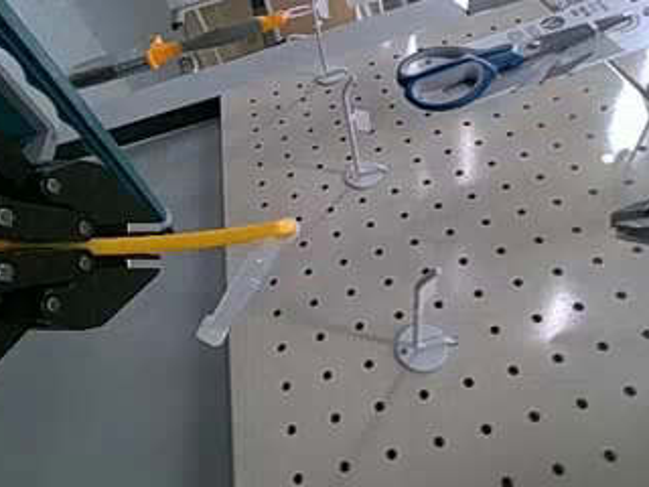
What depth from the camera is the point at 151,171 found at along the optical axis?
0.529m

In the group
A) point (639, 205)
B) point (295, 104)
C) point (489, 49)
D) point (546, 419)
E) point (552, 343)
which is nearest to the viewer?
point (639, 205)

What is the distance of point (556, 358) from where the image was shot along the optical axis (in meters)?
0.269

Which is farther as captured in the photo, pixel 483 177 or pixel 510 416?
pixel 483 177

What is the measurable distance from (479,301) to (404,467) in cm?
12.0

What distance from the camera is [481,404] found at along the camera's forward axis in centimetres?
26.1

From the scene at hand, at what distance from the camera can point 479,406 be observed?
260 millimetres

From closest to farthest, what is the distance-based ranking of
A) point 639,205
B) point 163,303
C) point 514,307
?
1. point 639,205
2. point 514,307
3. point 163,303

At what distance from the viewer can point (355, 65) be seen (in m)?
0.509

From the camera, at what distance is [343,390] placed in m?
0.285

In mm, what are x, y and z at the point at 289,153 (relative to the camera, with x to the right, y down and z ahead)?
(-35, -91, 442)

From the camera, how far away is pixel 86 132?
0.693 ft

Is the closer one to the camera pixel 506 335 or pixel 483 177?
pixel 506 335

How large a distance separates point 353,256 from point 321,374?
9.7 centimetres

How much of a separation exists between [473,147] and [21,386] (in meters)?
0.452

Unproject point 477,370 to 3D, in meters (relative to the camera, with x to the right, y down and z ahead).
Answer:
(0.097, 0.080, 0.273)

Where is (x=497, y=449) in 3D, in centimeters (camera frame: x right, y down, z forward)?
(9.9, 11.8, 24.5)

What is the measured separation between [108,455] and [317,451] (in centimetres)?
17.6

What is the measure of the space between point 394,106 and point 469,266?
0.679 ft

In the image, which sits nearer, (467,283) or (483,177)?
(467,283)

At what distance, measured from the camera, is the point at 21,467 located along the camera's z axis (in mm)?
344

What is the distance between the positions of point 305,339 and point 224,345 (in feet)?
0.289

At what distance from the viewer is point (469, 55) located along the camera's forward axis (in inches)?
12.61
